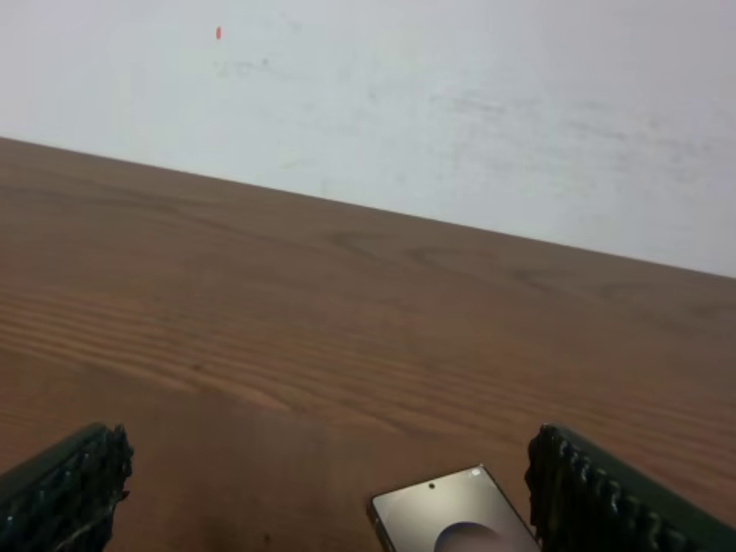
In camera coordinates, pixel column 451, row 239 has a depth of 0.58 metres.
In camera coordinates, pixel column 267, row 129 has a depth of 0.57 metres.
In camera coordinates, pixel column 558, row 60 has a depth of 0.53 metres.
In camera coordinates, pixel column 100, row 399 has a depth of 0.29 metres.
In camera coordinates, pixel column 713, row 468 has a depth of 0.35 metres.
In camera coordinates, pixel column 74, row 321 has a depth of 0.34 metres.
